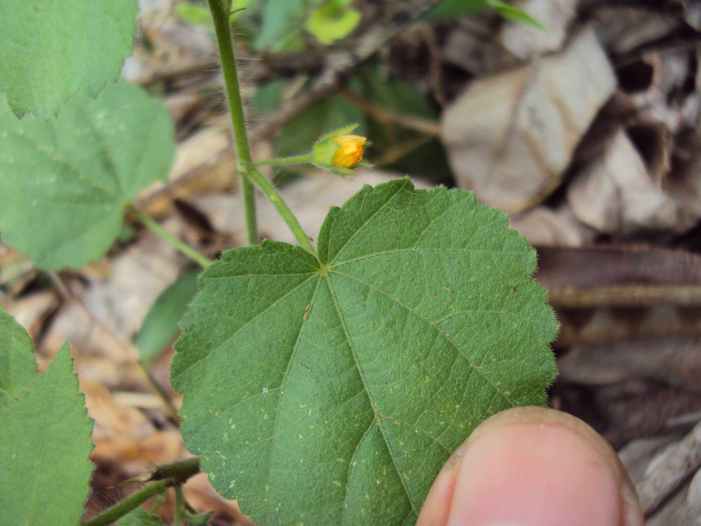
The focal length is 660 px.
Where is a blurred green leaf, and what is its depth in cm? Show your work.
Pixel: (165, 318)
Edge pixels: (141, 360), (193, 270)
Span in pixels = √((193 - 141)² + (360 - 270)²) = 104 px
Actual span ≈ 1.7 cm
Distance from the camera = focal length · actual span / span in pixels = 660 · 1.7 / 104 = 10.8 cm
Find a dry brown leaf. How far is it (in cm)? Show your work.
Pixel: (526, 124)
Edge pixels: (460, 187), (602, 50)
Span in pixels = √((602 - 460)² + (187 - 50)²) = 197 px
Actual span ≈ 3.3 cm
Distance from the camera = focal length · actual span / span in pixels = 660 · 3.3 / 197 = 11.1 cm
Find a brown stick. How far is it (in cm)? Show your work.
Pixel: (391, 115)
Edge pixels: (339, 92), (439, 134)
Span in pixels = √((439 - 339)² + (134 - 92)²) = 108 px
Actual span ≈ 2.0 cm
Distance from the camera = focal length · actual span / span in pixels = 660 · 2.0 / 108 = 12.2 cm
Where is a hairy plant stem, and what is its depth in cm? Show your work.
Pixel: (282, 209)
Edge pixels: (253, 170), (313, 252)
Span in pixels = √((313 - 253)² + (252 - 170)²) = 102 px
Actual span ≈ 1.2 cm
Distance from the camera = focal length · actual span / span in pixels = 660 · 1.2 / 102 = 7.8 cm
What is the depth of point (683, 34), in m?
0.102
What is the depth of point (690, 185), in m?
0.096
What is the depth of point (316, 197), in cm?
11.8
